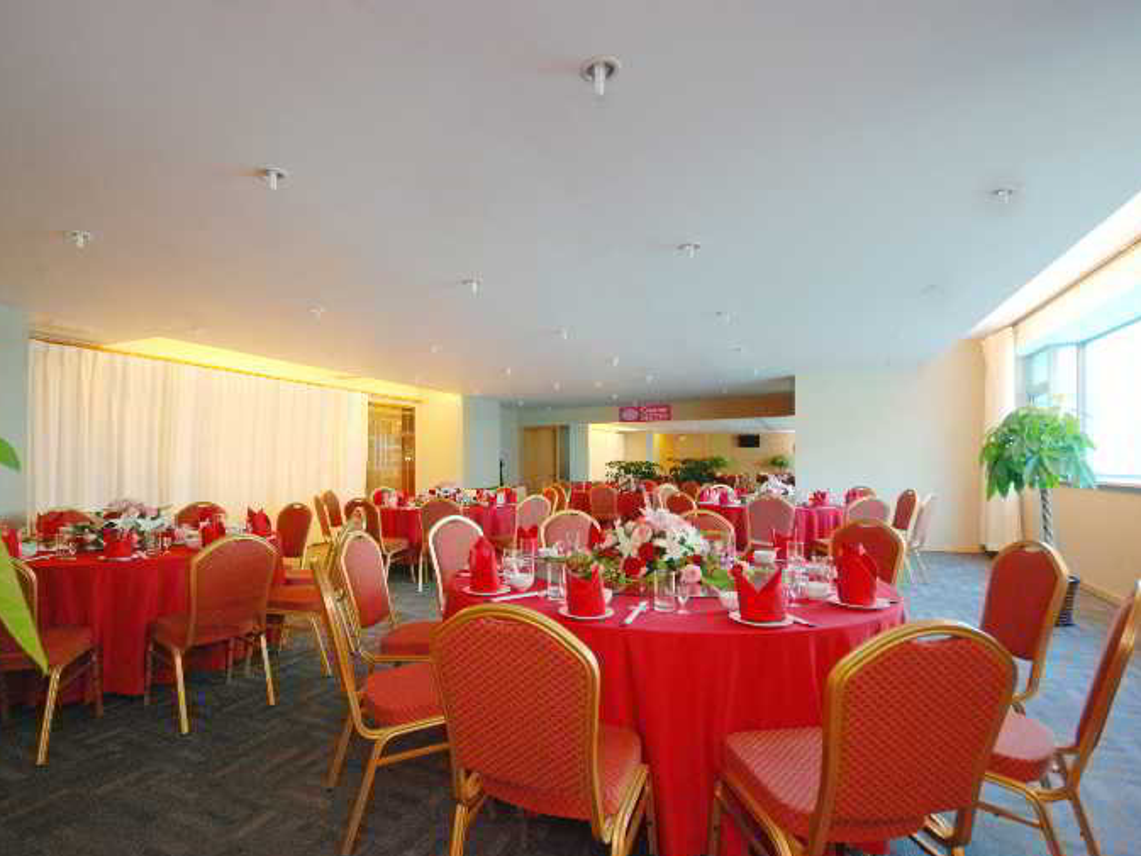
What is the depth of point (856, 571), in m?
2.11
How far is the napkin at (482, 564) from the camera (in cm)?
232.0
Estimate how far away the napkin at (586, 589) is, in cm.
202.0
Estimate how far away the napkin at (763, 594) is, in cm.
189.5
